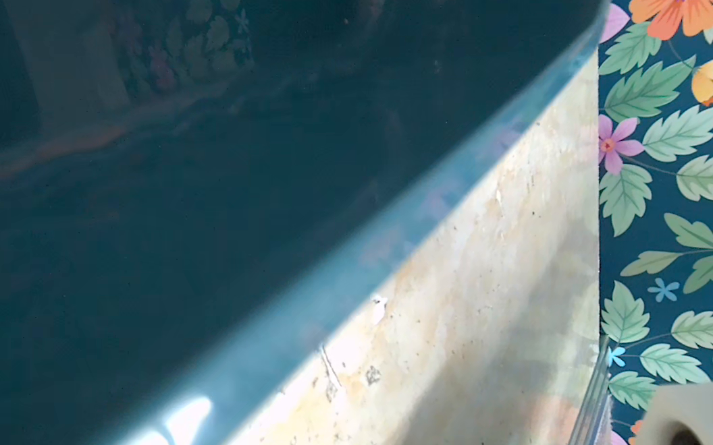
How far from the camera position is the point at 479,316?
0.717ft

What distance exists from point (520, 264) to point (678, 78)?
37.2 centimetres

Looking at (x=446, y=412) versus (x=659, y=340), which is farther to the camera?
(x=659, y=340)

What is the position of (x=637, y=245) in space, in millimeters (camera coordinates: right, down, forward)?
(322, 32, 581)

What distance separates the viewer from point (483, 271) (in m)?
0.222

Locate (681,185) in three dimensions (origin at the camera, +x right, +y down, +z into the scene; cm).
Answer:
(34.0, -3.1, 54.7)

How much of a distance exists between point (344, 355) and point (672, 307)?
1.928 feet

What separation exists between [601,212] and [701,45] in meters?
0.170

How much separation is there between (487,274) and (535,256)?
80mm

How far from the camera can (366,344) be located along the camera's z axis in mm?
139

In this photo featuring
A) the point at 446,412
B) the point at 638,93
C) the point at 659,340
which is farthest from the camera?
the point at 659,340

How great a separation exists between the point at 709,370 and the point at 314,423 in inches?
25.14

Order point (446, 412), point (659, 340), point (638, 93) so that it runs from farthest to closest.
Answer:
point (659, 340) > point (638, 93) > point (446, 412)

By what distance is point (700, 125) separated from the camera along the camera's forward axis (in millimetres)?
527

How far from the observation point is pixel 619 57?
1.770 ft

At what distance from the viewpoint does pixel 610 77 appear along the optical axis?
54.7cm

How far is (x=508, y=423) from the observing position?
25.8 cm

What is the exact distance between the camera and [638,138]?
1.813ft

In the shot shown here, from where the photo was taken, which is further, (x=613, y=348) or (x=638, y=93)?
(x=613, y=348)

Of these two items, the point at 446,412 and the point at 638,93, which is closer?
the point at 446,412

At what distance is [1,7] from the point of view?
0.203 ft

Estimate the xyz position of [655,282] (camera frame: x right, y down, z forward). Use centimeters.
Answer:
(34.5, 7.3, 58.3)

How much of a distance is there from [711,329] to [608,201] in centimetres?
17.8
